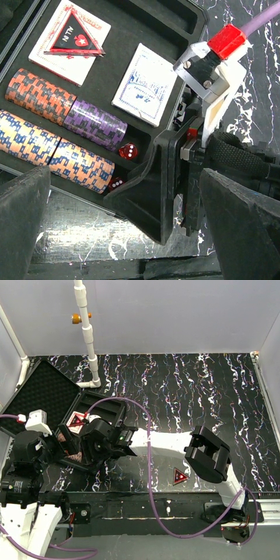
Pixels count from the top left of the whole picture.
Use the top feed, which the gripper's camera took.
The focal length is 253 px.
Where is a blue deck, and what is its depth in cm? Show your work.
Pixel: (146, 84)
Edge pixels: (124, 74), (169, 95)
Span in pixels = √((169 - 124)² + (95 - 74)²) = 50 px
True span ≈ 6.6 cm
Depth = focal length × true span / span in pixels = 253 × 6.6 / 50 = 33.4 cm
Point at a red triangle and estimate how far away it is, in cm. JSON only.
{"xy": [70, 38], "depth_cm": 28.9}
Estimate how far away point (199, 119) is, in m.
0.208
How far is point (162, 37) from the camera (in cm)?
37.3
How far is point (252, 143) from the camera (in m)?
0.449
